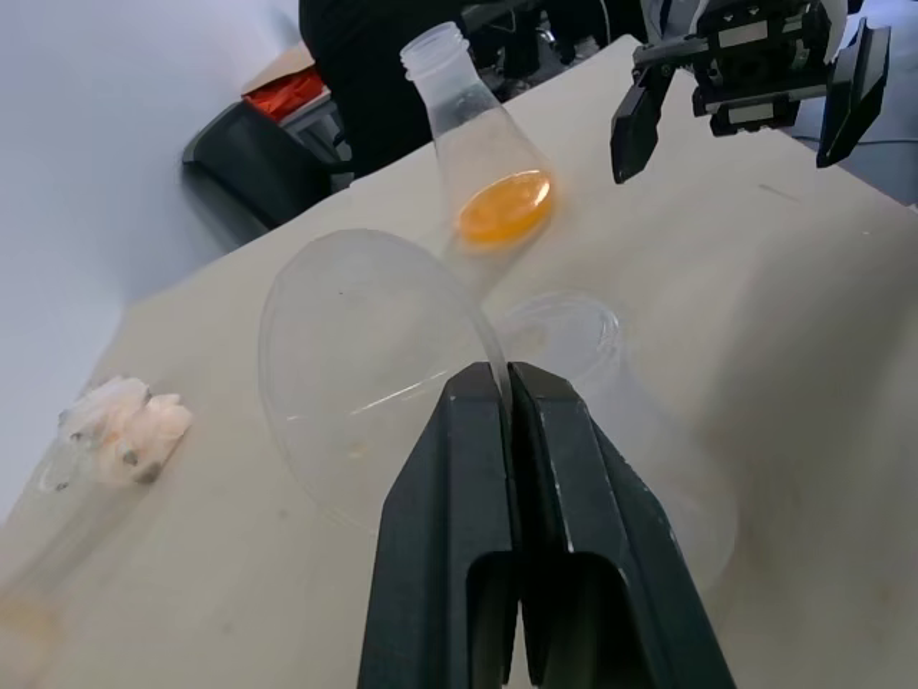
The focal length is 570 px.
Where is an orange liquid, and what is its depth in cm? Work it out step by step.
Location: (508, 208)
Edges: (460, 233), (552, 187)
Span in the image = sqrt((552 - 460)^2 + (233 - 187)^2) = 103 px
True span: about 9.0 cm
Distance = focal length * true span / span in the image = 570 * 9.0 / 103 = 49.8 cm
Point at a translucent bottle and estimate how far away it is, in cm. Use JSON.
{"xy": [498, 183], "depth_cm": 49.2}
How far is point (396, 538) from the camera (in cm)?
6.1
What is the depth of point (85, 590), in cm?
43.4
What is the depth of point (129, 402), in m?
0.52
